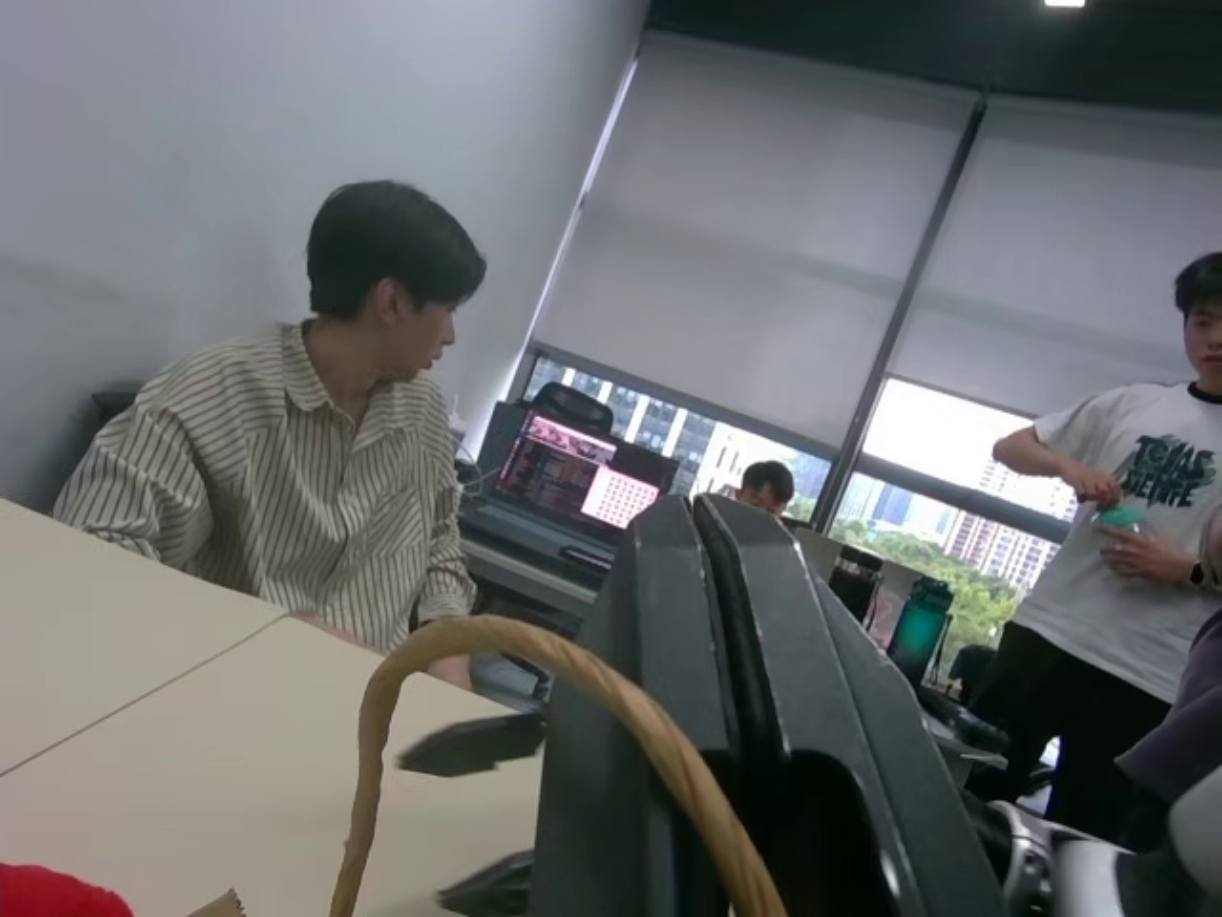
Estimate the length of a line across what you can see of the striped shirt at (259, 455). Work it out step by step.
True size ~ 47.0 cm
Edge pixels: (135, 406), (459, 536)
Size in the image = sqrt((459 - 135)**2 + (536 - 406)**2) = 349 px
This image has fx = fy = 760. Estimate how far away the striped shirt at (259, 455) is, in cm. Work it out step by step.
Depth = focal length * true size / size in the image = 760 * 47.0 / 349 = 102.3 cm
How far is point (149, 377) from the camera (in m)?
1.037
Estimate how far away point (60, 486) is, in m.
0.948
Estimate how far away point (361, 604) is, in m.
1.034
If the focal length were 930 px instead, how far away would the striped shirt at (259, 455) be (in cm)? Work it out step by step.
Depth = focal length * true size / size in the image = 930 * 47.0 / 349 = 125.2 cm
